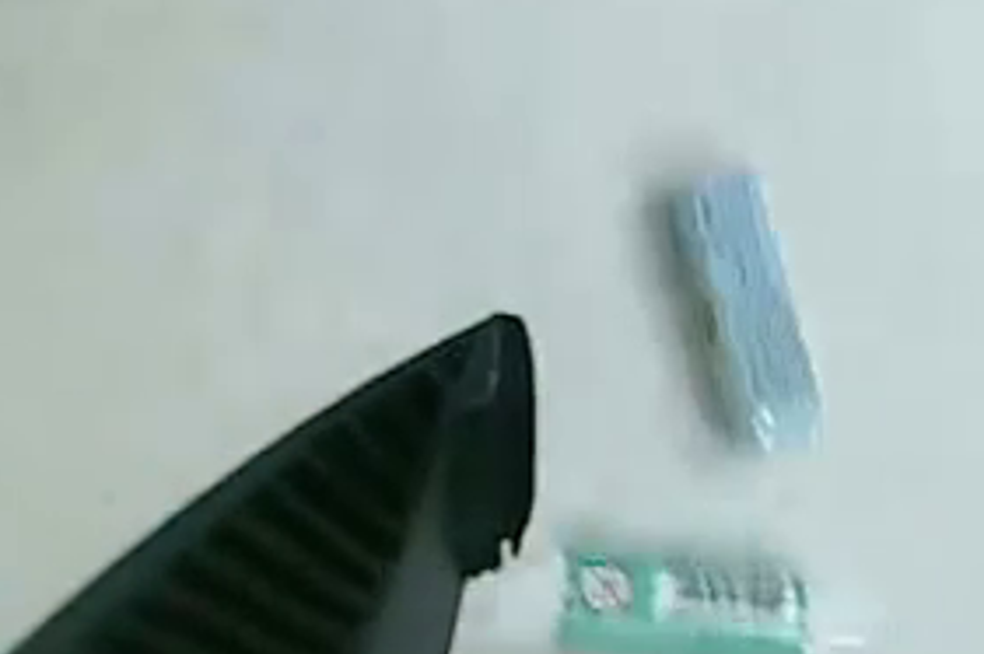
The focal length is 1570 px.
In this image, the depth of the green bar near <688, 599> is roughly 0.33 meters.
The real-world length of the blue bar near <740, 302> comes to approximately 0.06 meters.
The distance from the camera to the blue bar near <740, 302> is 0.34 meters.
